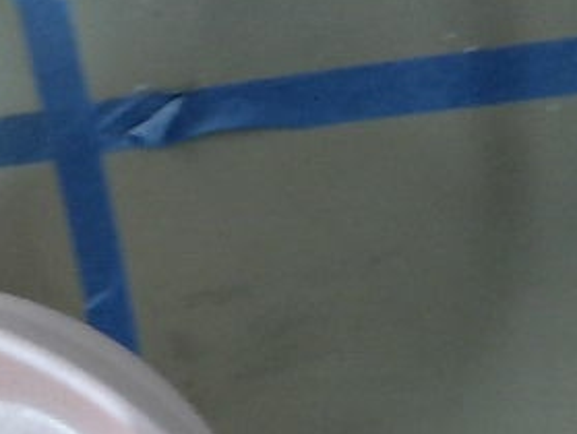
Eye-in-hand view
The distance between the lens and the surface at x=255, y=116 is 0.179 m.
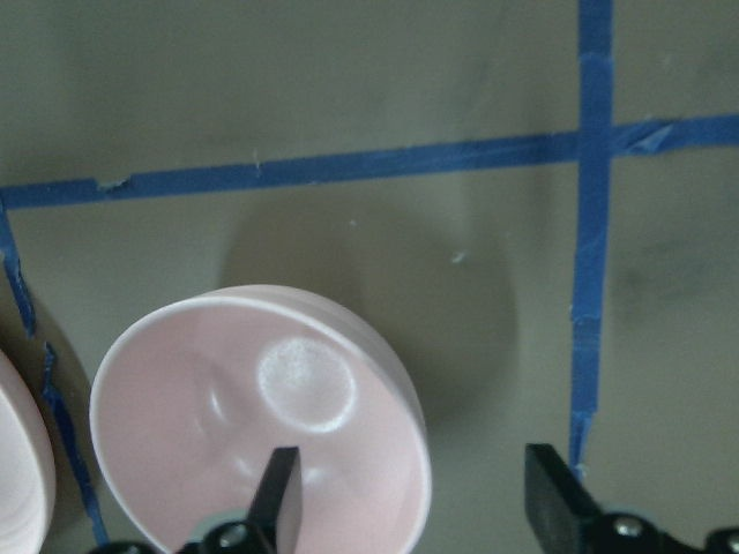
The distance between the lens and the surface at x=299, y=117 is 0.188 m.
